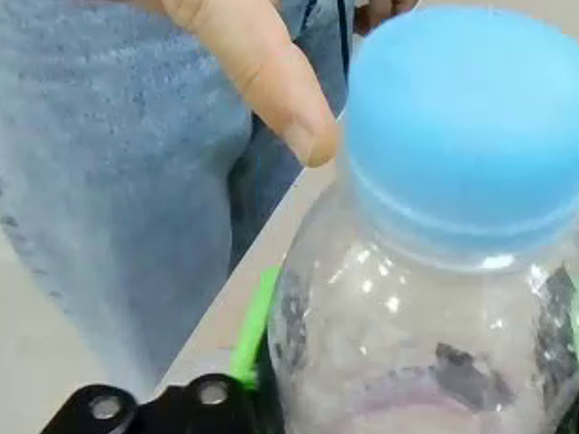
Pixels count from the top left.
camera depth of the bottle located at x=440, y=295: 0.093 m
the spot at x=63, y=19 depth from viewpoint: 0.319 m
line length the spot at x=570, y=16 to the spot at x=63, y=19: 0.325 m
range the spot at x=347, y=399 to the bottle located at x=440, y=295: 0.026 m
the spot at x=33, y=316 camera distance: 1.153 m
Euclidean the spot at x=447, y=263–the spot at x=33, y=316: 1.177 m
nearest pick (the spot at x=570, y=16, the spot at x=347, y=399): the spot at x=347, y=399
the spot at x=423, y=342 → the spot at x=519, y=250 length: 0.019 m
